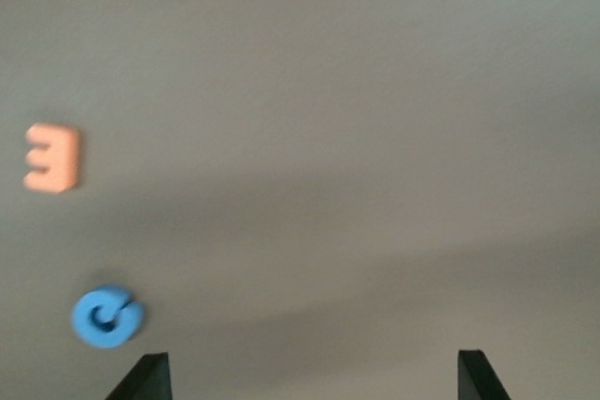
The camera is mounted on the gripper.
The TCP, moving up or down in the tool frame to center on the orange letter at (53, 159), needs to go 6.3 cm up.
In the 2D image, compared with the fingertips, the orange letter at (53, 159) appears higher.
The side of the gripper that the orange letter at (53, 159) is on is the left.
